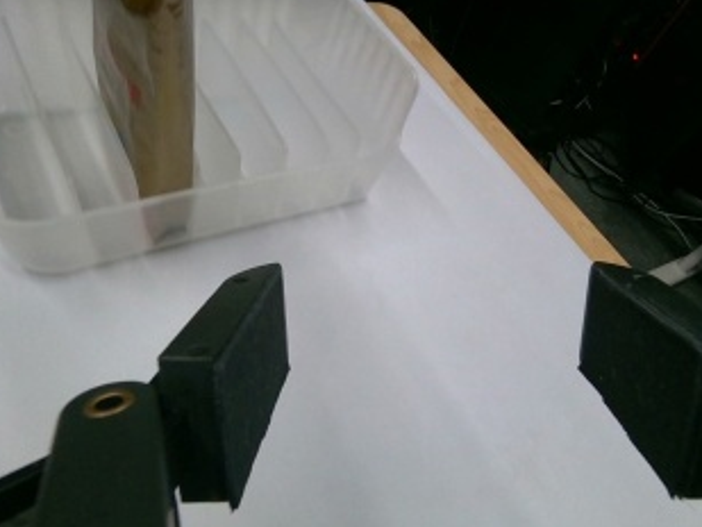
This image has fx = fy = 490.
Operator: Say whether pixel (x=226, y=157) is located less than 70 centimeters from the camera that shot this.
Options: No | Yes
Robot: Yes
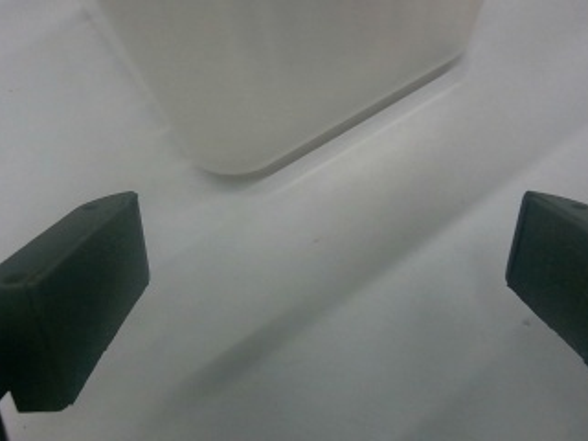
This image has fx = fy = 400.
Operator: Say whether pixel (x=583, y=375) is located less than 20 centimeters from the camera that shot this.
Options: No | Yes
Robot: Yes
